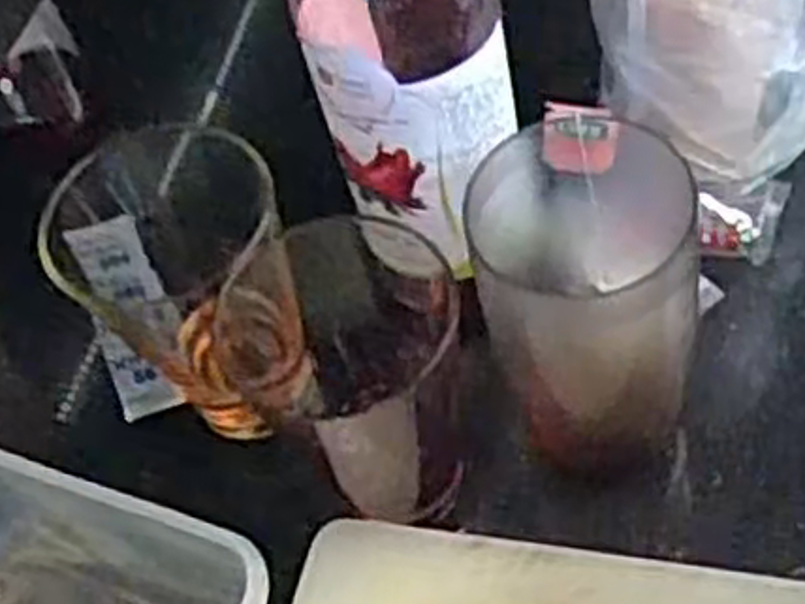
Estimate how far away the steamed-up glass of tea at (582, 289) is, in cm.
51.8
